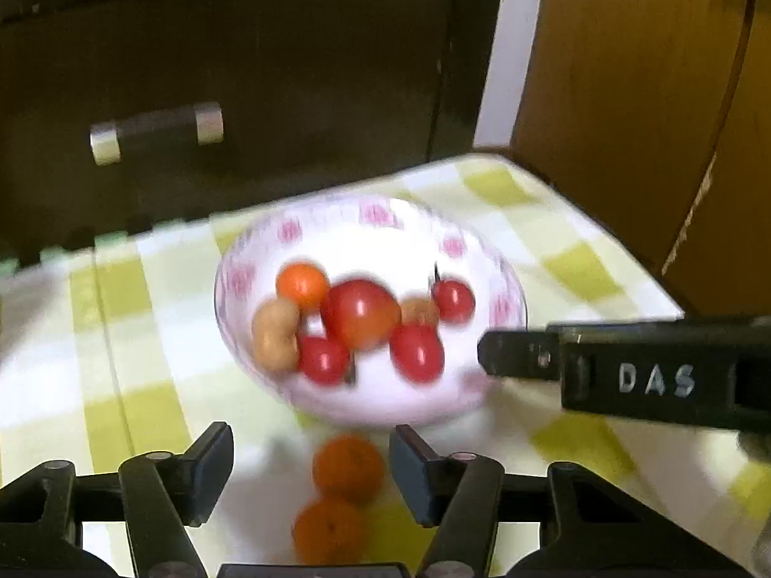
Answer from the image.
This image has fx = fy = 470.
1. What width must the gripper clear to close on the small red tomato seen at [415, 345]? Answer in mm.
29
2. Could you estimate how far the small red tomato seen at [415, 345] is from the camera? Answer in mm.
245
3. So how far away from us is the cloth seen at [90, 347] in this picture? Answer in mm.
270
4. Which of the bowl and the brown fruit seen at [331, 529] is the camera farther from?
bowl
